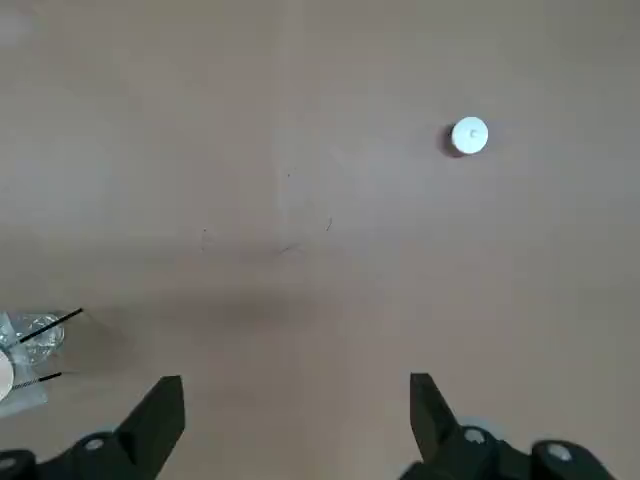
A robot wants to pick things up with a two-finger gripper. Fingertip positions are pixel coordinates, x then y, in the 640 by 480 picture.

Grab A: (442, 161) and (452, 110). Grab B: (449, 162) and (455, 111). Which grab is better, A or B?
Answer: B

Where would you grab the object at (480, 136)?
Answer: [[455, 116], [475, 159]]

